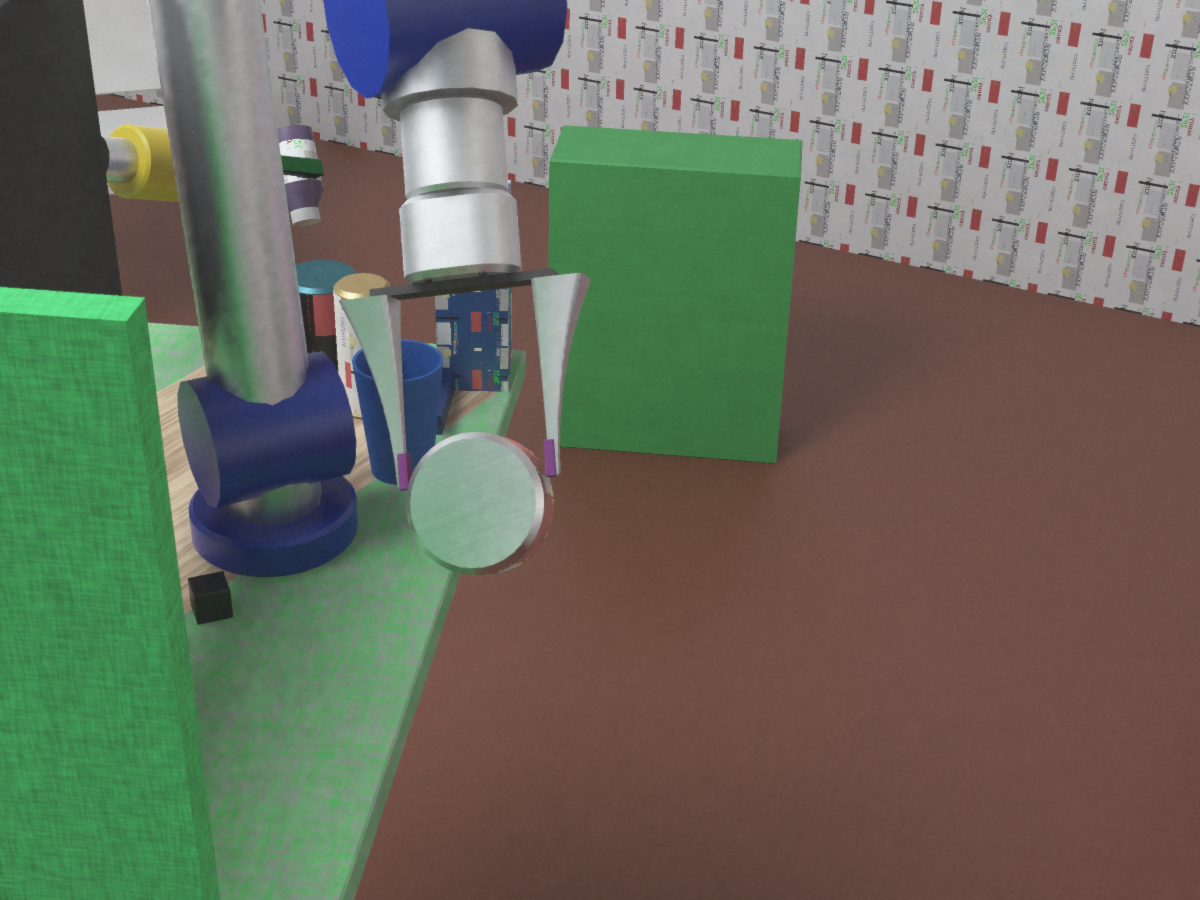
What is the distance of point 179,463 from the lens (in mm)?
1579

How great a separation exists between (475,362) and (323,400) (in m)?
0.313

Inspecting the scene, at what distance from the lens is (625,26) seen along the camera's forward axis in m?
4.275

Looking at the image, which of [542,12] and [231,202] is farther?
[231,202]

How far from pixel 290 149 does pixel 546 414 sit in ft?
2.937

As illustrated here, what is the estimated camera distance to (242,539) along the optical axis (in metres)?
1.413

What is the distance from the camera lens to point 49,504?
26.76 inches

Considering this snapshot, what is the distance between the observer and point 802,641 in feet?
9.519

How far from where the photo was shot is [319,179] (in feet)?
6.012

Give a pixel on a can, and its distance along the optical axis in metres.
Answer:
(479, 503), 1.016 metres

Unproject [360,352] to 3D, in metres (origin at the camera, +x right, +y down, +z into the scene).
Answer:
(-0.214, -0.087, 1.533)

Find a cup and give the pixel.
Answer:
(416, 407)

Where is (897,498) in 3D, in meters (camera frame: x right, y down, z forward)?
(0.571, 0.093, 3.297)

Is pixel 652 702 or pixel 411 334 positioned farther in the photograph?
pixel 411 334

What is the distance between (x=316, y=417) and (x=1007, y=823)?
59.89 inches

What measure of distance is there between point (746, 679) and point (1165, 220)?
5.719ft

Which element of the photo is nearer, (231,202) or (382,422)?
(231,202)

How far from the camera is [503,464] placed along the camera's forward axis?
3.329 feet

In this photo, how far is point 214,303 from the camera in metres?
1.352
